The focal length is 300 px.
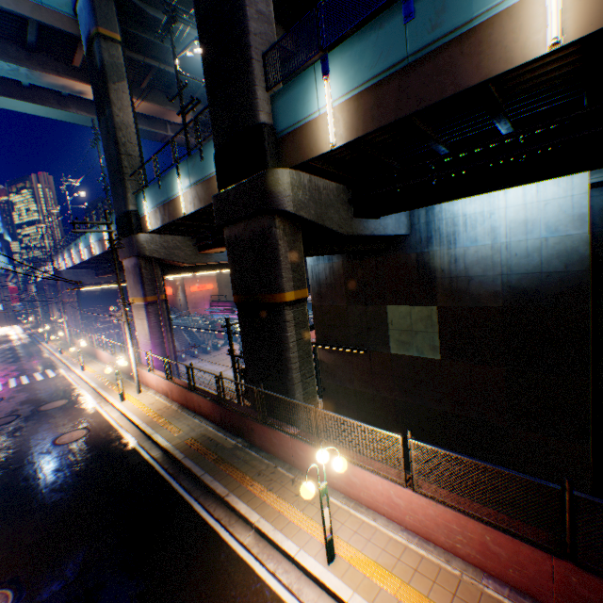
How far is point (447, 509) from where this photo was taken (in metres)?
5.86

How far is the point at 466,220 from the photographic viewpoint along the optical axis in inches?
580

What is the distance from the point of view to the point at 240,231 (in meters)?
11.6

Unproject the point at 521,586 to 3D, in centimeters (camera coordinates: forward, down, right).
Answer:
(514, 486, 375)

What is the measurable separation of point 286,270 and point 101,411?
12759 millimetres

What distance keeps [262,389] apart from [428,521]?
536 centimetres

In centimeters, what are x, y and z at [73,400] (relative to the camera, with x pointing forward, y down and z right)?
(1744, 575, -1321)

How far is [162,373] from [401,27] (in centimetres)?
1728

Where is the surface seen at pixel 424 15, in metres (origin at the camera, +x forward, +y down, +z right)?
(6.78, -6.43, 2.77)

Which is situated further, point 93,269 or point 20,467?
point 93,269

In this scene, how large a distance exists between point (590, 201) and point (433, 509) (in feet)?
49.3

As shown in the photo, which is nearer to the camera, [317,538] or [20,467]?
[317,538]

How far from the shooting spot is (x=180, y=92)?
50.4ft

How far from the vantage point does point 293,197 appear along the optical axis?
10336mm

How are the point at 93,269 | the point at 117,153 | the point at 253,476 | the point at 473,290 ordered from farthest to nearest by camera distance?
the point at 93,269 → the point at 117,153 → the point at 473,290 → the point at 253,476

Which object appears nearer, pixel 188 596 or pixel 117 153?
pixel 188 596

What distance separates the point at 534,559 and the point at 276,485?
5.78 meters

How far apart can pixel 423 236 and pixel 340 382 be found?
11781 mm

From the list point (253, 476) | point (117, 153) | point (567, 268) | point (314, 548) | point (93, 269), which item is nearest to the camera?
point (314, 548)

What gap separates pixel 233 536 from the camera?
284 inches

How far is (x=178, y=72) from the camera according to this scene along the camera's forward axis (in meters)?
15.4

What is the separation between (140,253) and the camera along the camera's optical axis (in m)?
19.8

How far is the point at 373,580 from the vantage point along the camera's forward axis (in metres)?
5.65
